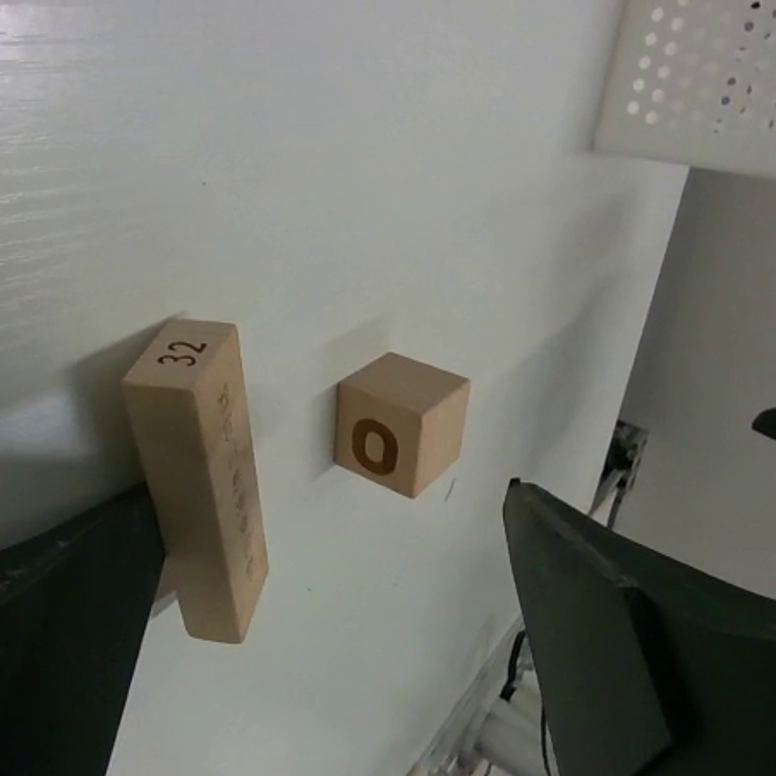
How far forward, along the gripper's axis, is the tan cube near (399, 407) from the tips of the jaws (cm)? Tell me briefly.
Around 4.3 centimetres to go.
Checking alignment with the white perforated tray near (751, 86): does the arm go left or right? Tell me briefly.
Pretty sure it's right.
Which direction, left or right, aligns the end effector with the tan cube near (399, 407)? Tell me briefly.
Right, as far as I can tell.
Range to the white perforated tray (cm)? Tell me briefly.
Depth: 27.5 centimetres.
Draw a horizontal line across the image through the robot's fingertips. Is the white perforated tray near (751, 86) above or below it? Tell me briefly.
In the image, the white perforated tray near (751, 86) is above the robot's fingertips.
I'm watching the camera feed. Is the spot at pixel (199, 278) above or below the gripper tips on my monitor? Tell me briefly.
In the picture, the spot at pixel (199, 278) is above the gripper tips.
